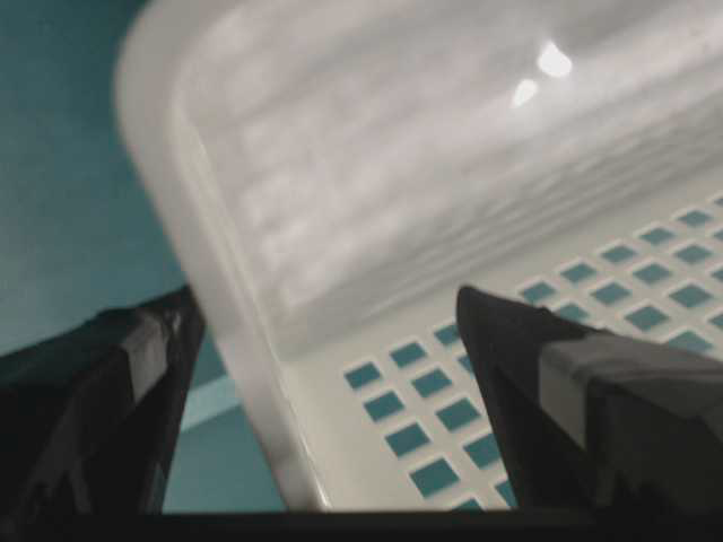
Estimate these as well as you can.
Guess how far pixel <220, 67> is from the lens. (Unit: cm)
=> Around 20.3 centimeters.
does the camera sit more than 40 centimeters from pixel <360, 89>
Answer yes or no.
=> no
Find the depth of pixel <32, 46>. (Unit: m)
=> 0.185 meters, roughly.
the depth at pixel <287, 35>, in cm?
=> 20.6 centimeters from the camera.
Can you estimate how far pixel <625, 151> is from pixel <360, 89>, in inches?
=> Roughly 4.1 inches.
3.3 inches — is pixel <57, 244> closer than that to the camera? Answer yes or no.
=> no
